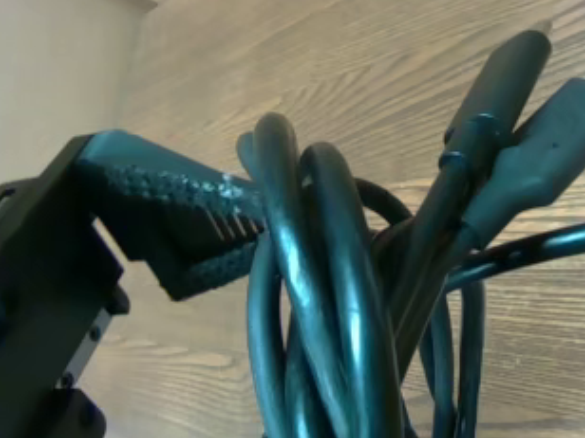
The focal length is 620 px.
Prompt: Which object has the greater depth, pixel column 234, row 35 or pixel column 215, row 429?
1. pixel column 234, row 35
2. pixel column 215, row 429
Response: 1

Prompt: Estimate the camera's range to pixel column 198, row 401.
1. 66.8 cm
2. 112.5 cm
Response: 1

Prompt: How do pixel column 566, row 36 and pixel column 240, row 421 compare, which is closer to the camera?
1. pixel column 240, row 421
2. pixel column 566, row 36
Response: 2

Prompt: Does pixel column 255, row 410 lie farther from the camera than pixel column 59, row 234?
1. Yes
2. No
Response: 1

